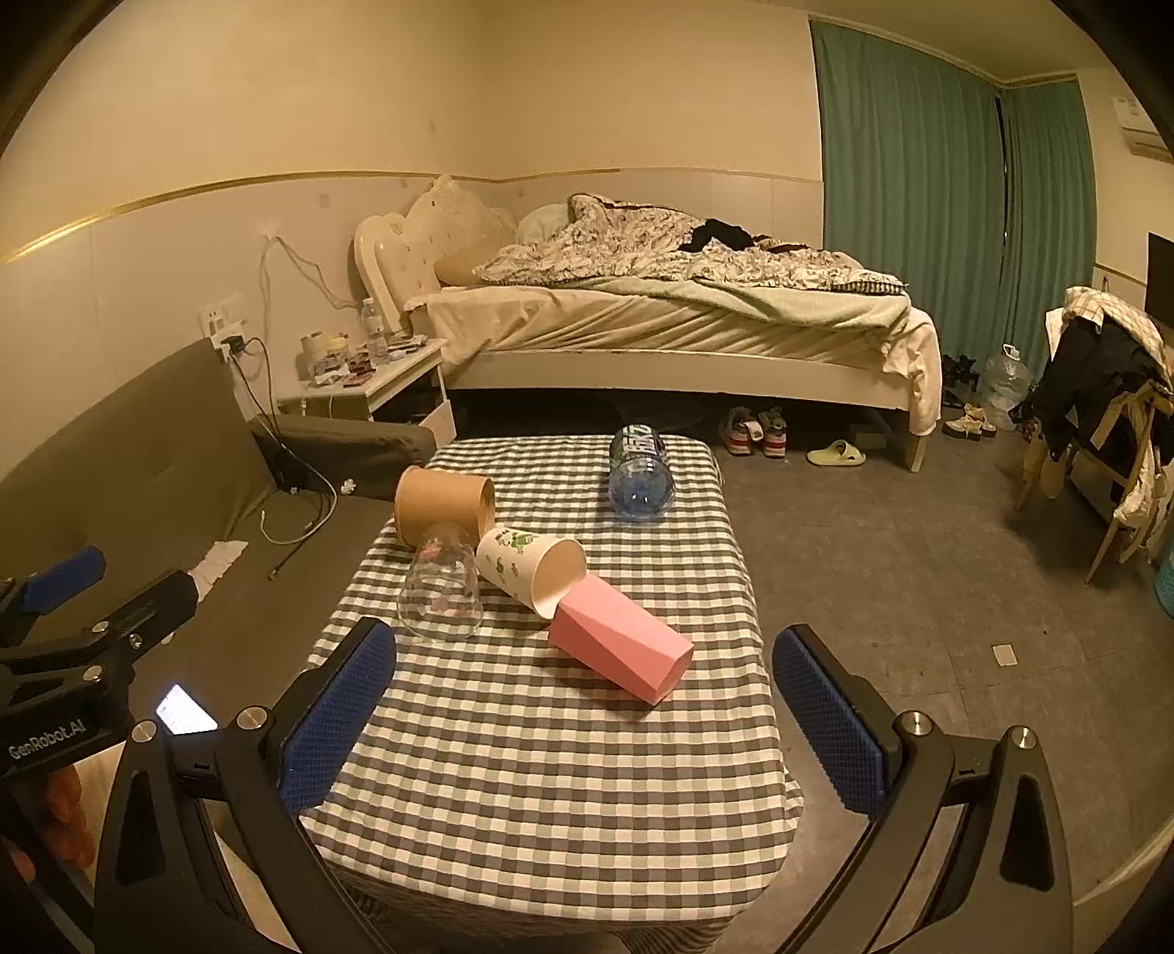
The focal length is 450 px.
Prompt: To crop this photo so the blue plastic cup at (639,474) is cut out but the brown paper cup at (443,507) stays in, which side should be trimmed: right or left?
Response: right

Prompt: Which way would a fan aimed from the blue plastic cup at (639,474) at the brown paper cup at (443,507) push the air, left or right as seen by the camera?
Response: left

